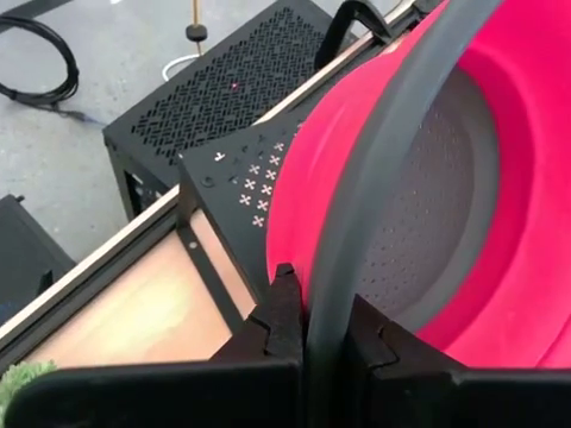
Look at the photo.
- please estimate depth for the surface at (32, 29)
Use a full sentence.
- From where the picture was taken, the surface at (32, 29) is about 1113 mm away.
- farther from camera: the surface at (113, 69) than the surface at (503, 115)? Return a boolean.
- true
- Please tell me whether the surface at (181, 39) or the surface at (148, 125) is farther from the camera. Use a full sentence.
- Depth comparison of the surface at (181, 39) and the surface at (148, 125): the farther is the surface at (181, 39).
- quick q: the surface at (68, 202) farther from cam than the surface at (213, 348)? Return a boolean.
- true
